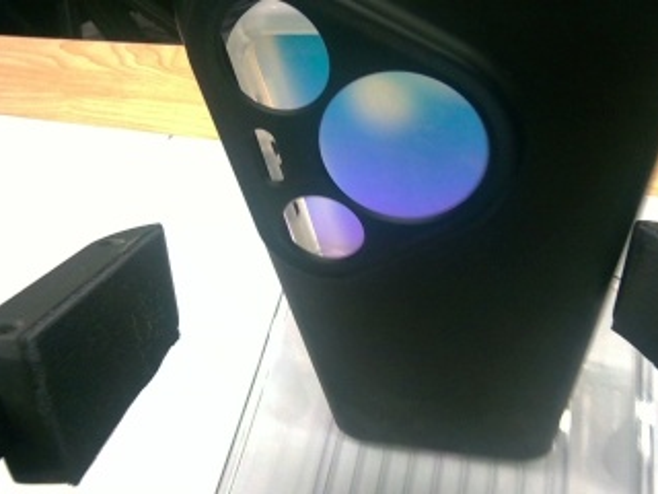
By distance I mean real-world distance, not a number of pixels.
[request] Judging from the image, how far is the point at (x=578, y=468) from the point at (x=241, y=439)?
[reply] About 13.3 cm
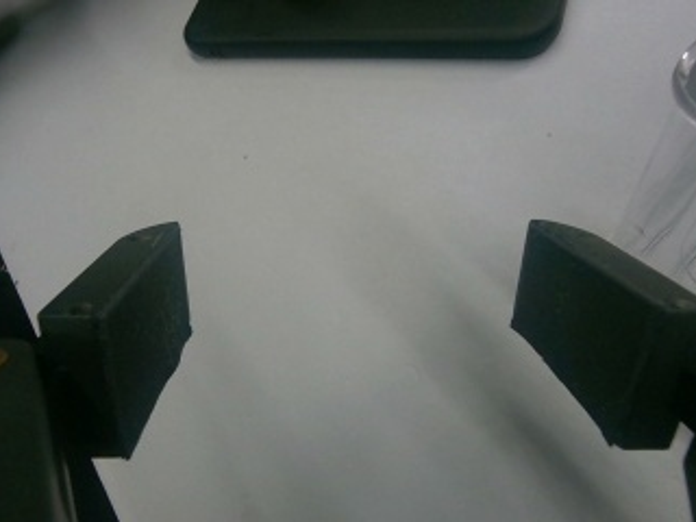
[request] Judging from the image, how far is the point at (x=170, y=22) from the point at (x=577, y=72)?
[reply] About 19.8 cm
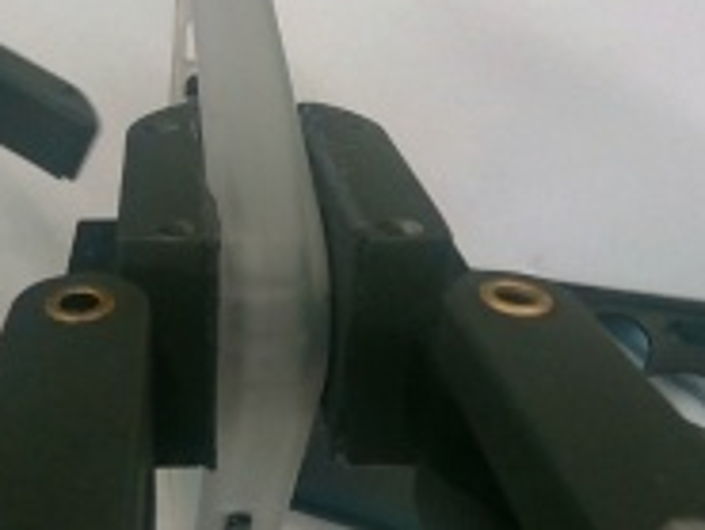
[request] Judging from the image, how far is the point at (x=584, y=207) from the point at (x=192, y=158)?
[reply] About 18.6 cm
